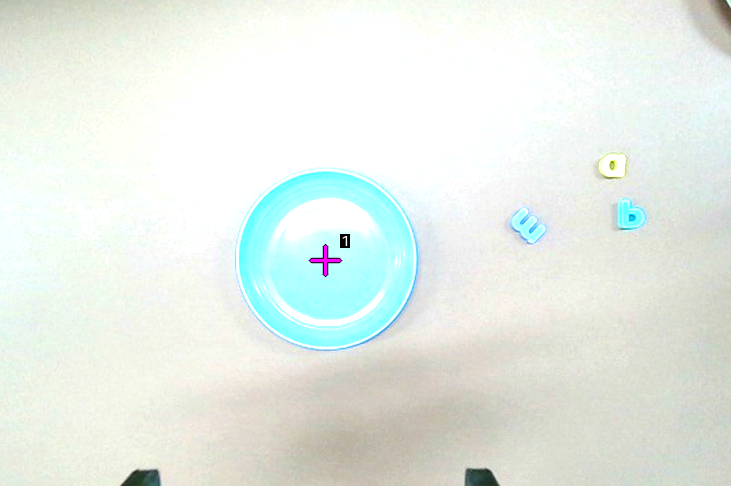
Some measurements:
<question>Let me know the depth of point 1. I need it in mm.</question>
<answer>583 millimetres</answer>
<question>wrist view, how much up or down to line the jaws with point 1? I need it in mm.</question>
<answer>up 53 millimetres</answer>
